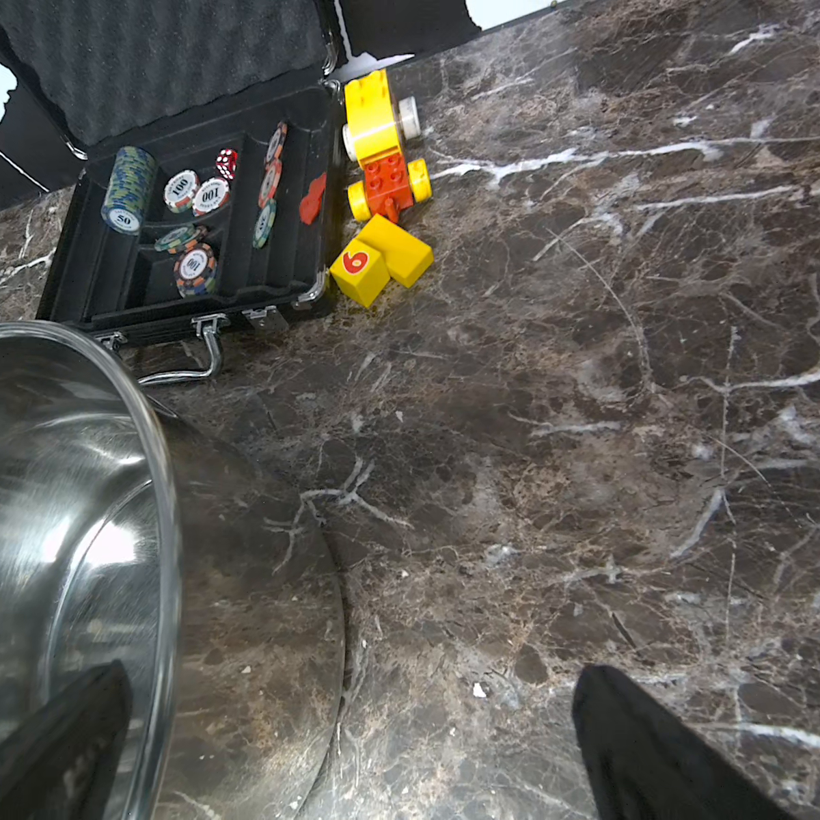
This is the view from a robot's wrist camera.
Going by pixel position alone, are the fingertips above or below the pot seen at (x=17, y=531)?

below

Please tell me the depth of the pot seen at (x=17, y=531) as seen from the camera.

30.4 centimetres

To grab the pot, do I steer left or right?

left

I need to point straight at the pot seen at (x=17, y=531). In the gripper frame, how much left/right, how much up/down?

left: 21.9 centimetres / down: 10.9 centimetres

